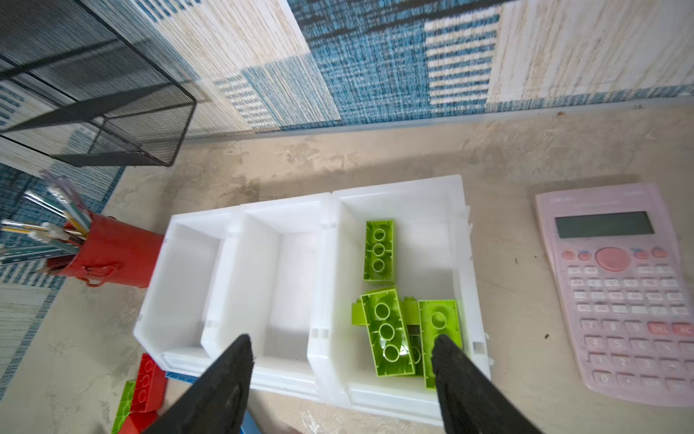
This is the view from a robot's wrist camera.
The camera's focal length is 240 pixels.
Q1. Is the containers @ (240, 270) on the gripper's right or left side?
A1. left

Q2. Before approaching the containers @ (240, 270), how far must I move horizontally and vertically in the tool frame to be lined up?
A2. left: 111 mm, down: 87 mm

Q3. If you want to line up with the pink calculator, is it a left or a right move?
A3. right

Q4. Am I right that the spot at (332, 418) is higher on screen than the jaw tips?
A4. no

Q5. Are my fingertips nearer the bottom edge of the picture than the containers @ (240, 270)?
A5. yes

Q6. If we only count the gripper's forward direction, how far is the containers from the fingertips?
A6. approx. 156 mm

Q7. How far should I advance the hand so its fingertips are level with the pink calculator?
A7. approx. 84 mm

